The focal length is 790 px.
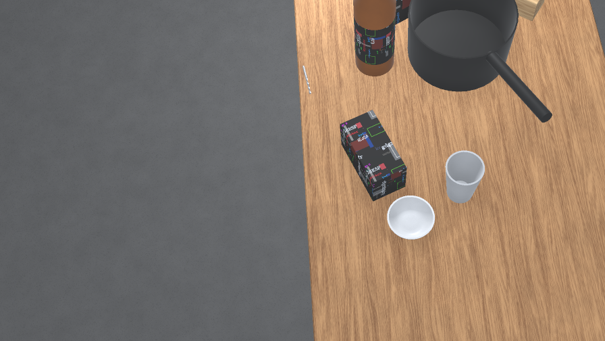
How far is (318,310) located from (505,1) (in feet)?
2.223

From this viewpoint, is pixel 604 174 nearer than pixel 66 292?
Yes

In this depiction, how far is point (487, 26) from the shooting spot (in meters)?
1.576

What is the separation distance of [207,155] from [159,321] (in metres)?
0.491

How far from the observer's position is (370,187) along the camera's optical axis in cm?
140.2

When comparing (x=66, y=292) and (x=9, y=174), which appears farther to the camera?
(x=9, y=174)

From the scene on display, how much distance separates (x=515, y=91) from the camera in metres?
1.370

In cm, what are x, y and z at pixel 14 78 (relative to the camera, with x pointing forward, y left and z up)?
(244.3, 88.7, 28.2)

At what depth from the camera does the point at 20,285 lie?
7.013 ft

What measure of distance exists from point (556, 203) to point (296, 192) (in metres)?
0.916

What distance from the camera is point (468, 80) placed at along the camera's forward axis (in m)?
1.483

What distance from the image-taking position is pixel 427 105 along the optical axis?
1.512 metres

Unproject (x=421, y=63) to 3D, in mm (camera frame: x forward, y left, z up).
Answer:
(1498, -225, 201)

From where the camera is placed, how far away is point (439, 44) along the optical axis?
1.567m

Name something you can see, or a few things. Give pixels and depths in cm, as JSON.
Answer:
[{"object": "pot", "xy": [466, 39], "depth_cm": 156.7}, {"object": "bowl", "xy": [410, 217], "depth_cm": 140.9}, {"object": "cup", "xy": [463, 172], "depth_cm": 141.0}, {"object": "box", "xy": [373, 155], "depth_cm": 138.7}]

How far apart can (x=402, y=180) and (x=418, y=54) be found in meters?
0.250

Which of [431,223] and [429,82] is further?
[429,82]

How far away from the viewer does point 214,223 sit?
217.2 cm
